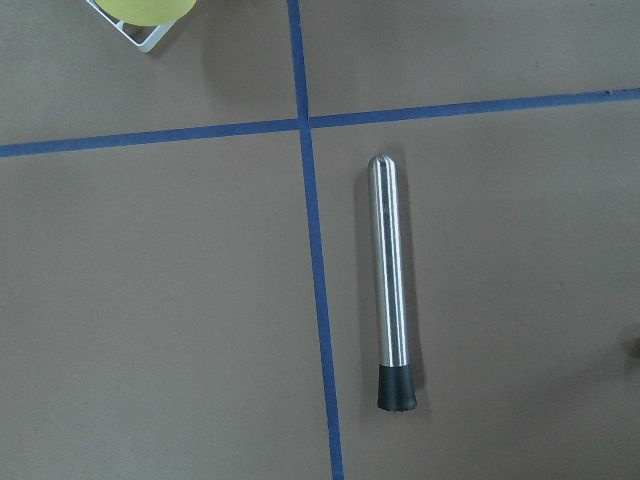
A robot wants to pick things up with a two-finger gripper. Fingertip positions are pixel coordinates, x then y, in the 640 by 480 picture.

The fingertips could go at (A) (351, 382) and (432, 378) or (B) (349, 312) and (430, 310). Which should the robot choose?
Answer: B

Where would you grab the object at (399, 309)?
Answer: [[360, 281], [415, 278]]

